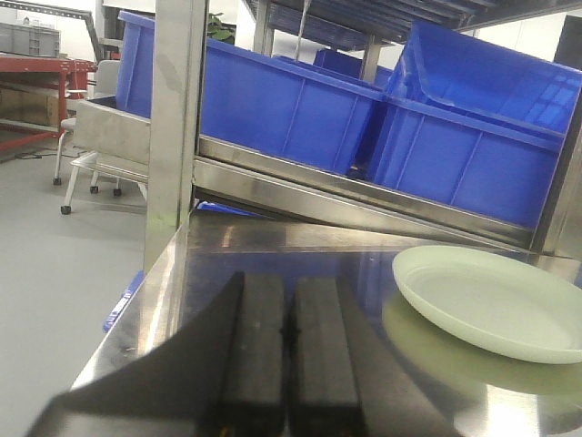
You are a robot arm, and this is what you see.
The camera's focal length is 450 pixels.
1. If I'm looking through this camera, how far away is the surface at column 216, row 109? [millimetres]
812mm
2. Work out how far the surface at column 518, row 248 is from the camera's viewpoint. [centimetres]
73.1cm
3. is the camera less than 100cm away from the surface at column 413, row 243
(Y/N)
Y
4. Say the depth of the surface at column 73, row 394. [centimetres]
6.3cm
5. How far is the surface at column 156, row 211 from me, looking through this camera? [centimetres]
64.0cm
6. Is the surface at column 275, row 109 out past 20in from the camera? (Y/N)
Y
